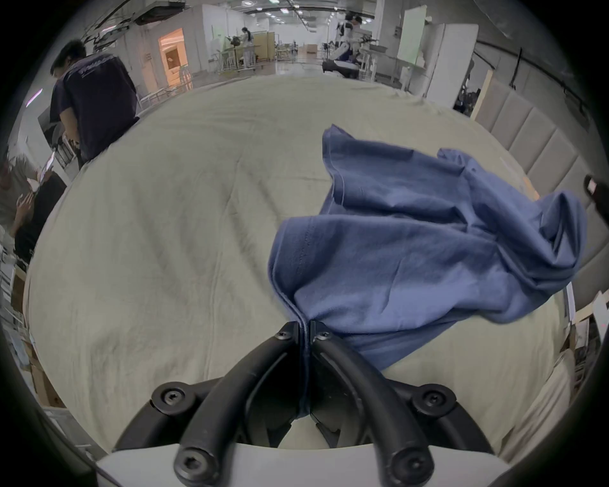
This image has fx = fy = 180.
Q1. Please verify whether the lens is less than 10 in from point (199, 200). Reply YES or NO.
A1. YES

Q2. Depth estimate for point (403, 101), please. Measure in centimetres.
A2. 44.1 cm

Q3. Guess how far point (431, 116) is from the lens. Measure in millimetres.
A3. 404 mm

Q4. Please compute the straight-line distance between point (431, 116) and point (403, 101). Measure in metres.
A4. 0.110 m

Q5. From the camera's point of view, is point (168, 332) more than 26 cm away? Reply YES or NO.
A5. NO

